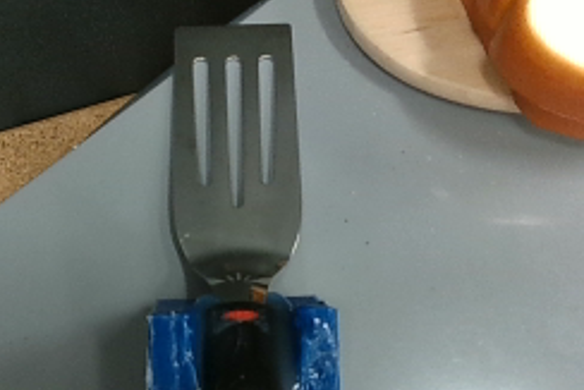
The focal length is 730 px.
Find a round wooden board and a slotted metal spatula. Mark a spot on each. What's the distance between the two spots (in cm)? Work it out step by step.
Round wooden board: at (417, 34), depth ≈ 24.3 cm
Slotted metal spatula: at (242, 142), depth ≈ 24.6 cm
Difference in the image plane ≈ 6.7 cm
Depth difference = 24.6 - 24.3 = 0.3 cm
Distance = sqrt(difference in the image plane^2 + depth difference^2) = sqrt(6.7^2 + 0.3^2) = 6.7 cm
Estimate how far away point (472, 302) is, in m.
0.234
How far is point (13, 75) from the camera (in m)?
0.472
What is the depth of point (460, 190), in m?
0.244
